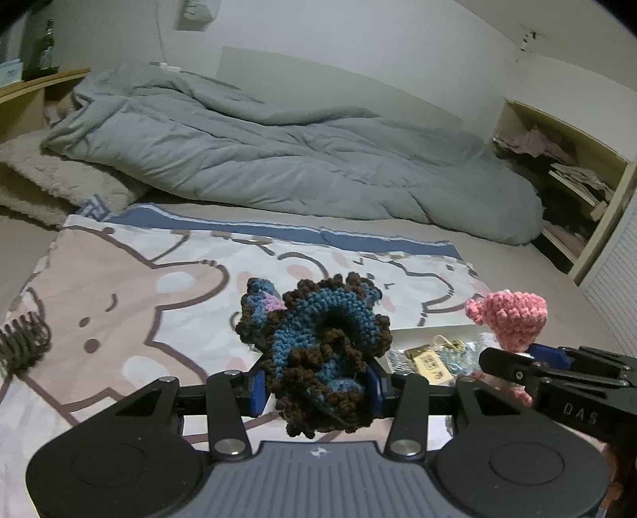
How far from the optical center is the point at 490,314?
184 mm

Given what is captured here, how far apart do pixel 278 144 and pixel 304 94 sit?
0.411 m

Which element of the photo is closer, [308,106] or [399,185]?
[399,185]

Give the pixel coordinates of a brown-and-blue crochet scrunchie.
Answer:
(319, 350)

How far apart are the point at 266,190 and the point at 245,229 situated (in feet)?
0.538

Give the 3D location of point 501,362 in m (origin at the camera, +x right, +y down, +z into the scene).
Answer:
(0.114, 0.044, 0.157)

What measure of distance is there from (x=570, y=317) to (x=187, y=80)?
1.459m

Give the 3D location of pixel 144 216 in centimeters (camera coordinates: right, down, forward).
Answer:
(-34.3, -14.7, 50.3)

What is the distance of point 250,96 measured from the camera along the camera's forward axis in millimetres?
931

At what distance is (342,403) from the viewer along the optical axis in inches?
4.52

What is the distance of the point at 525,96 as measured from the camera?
1.007m

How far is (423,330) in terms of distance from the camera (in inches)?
17.73

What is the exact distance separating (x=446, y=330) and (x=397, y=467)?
46.5cm

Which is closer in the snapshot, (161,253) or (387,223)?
(161,253)

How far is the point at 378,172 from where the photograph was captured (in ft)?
2.690

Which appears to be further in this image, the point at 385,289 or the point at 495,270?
the point at 495,270

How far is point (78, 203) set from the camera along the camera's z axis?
45.3cm

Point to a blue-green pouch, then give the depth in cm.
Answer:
[457, 350], 44.2 cm

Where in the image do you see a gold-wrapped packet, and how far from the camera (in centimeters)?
[428, 364], 41.7 centimeters

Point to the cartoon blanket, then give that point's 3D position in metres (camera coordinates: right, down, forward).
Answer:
(119, 302), at (-0.303, 0.017, 0.380)

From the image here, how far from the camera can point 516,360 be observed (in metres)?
0.147
